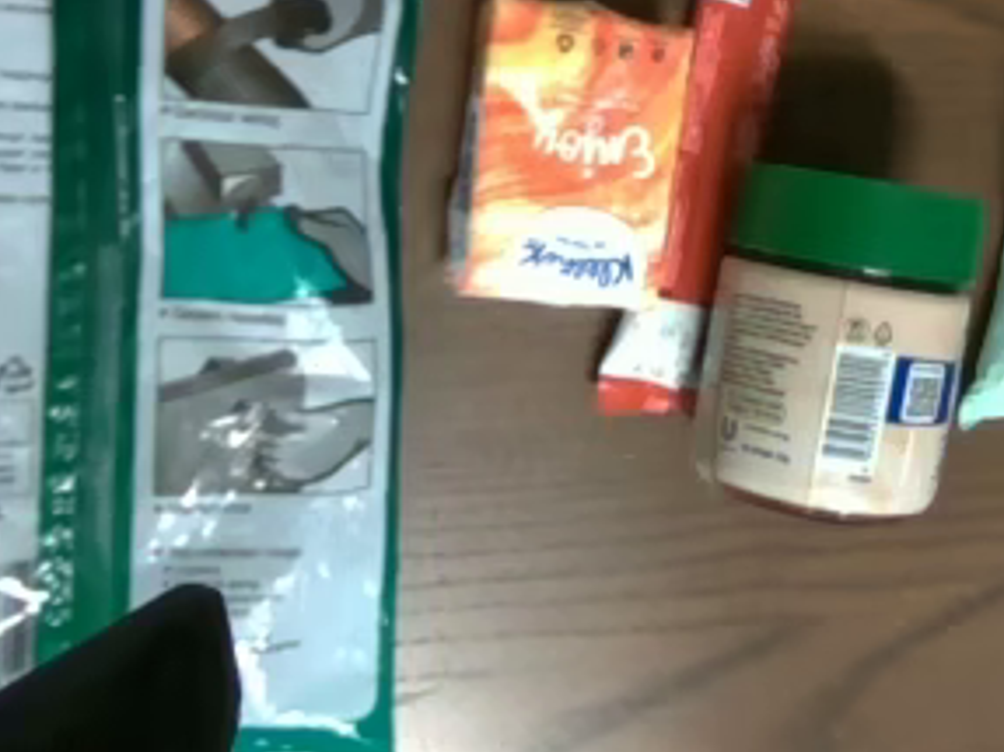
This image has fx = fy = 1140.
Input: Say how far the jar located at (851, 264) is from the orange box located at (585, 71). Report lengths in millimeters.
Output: ~80 mm
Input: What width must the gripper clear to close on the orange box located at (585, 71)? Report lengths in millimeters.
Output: ~52 mm
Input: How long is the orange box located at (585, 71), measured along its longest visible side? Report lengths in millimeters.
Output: ~74 mm
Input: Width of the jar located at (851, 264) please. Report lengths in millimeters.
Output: ~62 mm
